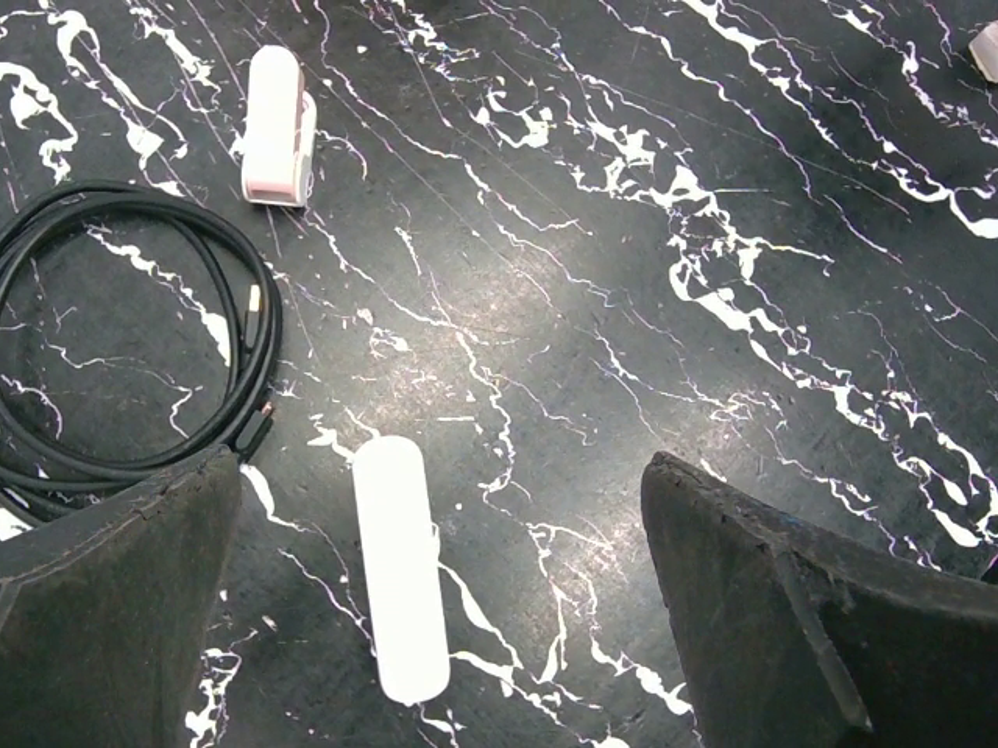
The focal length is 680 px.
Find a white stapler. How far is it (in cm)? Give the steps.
Location: (279, 105)
Endpoints: (274, 203), (286, 48)
Span in the image = √((286 − 274)² + (203 − 48)²) = 155 px
Physical span ≈ 6.8 cm
Distance from the camera = focal length × physical span ÷ span in the image = 680 × 6.8 ÷ 155 = 29.8 cm
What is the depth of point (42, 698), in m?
0.08
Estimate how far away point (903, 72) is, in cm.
38.1
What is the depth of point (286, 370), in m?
0.32
